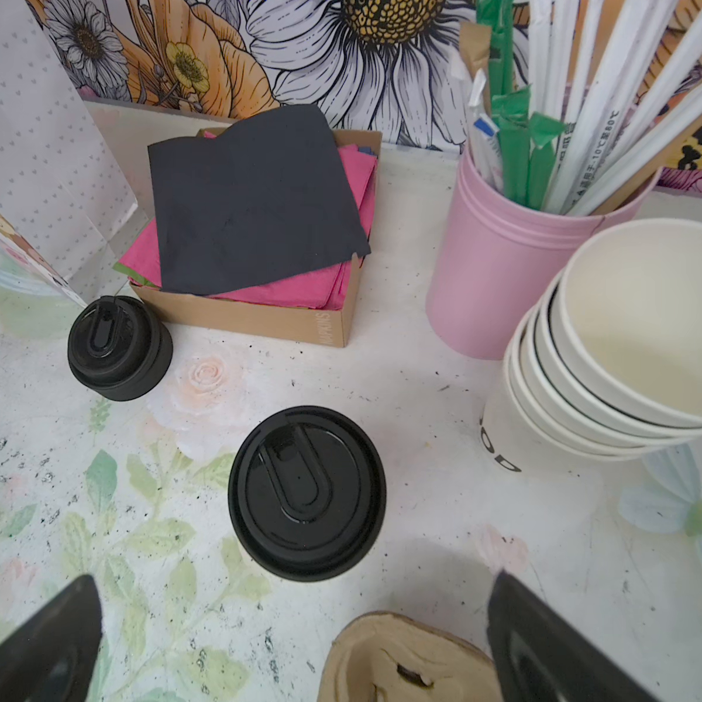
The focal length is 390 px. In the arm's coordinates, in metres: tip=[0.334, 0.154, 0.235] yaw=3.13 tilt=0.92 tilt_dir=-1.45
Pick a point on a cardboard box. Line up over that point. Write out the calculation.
Cardboard box: at (265, 319)
Where the gripper would land: (333, 580)
Gap right in the picture ≈ -0.062 m
Gap up in the picture ≈ 0.195 m
Picture right, in the arm's axes = (cos(yaw), sin(yaw)) = (cos(3.13), sin(3.13)) = (-1.000, 0.012)
Picture up, in the arm's axes = (-sin(yaw), cos(yaw)) = (-0.012, -1.000)
Move = gap right × picture right + gap up × picture up = -0.062 × (-1.000, 0.012) + 0.195 × (-0.012, -1.000) = (0.060, -0.196) m
New position = tip + move = (0.334, 0.154) + (0.060, -0.196) = (0.394, -0.042) m
Distance to move = √(0.060² + (-0.196)²) = 0.205 m
Already lined up (within 0.02 m)? 0.205 ≥ 0.02, so no
